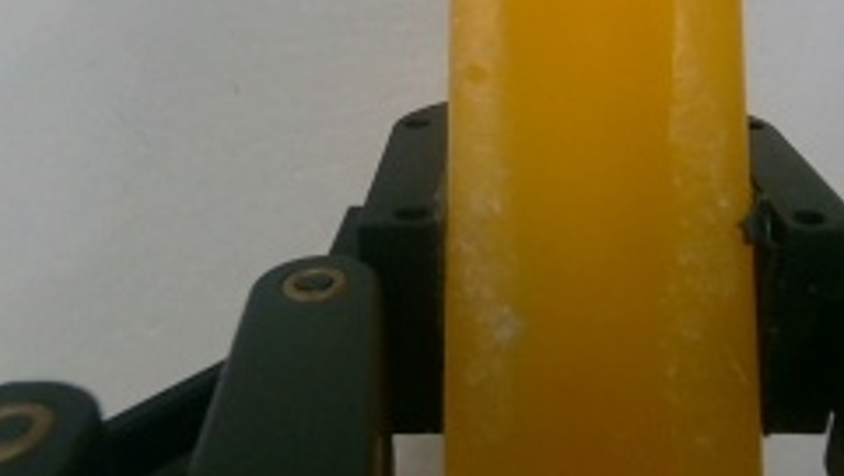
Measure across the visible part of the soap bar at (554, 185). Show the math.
Real size ≈ 3.2 cm
Endpoints: (450, 185), (747, 185)
Size in the image = 747 - 450 = 297 px
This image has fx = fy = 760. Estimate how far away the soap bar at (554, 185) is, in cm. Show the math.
Distance = focal length · real size / size in the image = 760 · 3.2 / 297 = 8.2 cm
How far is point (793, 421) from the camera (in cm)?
8.6
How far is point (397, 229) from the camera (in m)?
0.081
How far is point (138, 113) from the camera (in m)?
0.146
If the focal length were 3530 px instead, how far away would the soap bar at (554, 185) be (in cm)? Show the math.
Distance = focal length · real size / size in the image = 3530 · 3.2 / 297 = 38.0 cm
